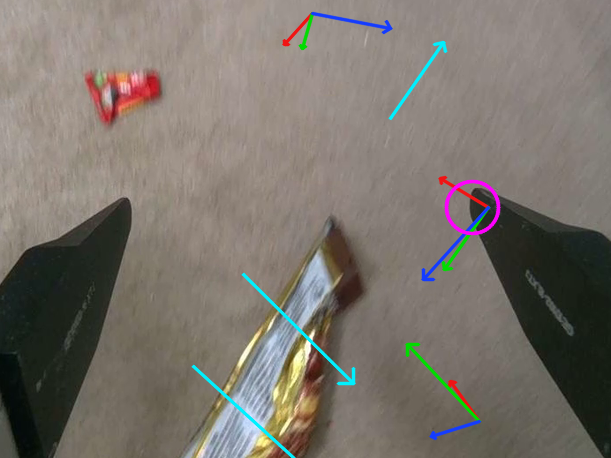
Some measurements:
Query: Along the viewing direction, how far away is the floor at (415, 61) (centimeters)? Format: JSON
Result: {"value_cm": 37.9}
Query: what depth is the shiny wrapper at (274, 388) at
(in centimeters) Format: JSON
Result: {"value_cm": 29.4}
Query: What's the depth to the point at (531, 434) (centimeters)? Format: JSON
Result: {"value_cm": 27.4}
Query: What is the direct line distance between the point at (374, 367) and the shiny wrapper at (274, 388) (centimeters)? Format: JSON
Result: {"value_cm": 6.9}
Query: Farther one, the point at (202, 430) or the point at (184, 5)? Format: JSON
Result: {"value": "point at (184, 5)"}
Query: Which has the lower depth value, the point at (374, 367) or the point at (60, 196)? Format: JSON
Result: {"value": "point at (374, 367)"}
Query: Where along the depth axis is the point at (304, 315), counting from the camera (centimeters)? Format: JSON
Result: {"value_cm": 28.7}
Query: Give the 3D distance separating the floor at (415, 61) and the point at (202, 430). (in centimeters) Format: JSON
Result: {"value_cm": 28.3}
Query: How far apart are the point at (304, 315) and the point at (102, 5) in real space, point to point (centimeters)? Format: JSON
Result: {"value_cm": 38.6}
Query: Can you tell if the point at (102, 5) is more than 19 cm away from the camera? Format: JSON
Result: {"value": true}
